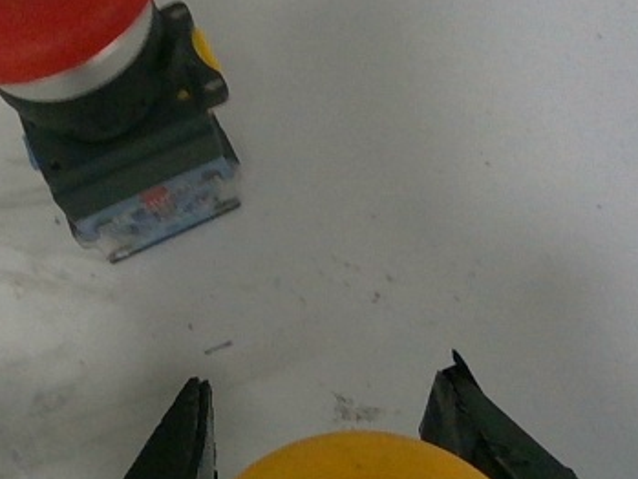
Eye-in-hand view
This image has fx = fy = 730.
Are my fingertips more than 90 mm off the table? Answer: Nope.
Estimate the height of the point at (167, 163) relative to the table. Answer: The point at (167, 163) is 33 mm above the table.
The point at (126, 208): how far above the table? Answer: Measured up from the table, the point at (126, 208) is at 24 mm.
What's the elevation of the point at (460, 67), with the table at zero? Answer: Relative to the table, the height of the point at (460, 67) is 0 mm.
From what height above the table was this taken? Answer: The lens's height over the table is 152 mm.
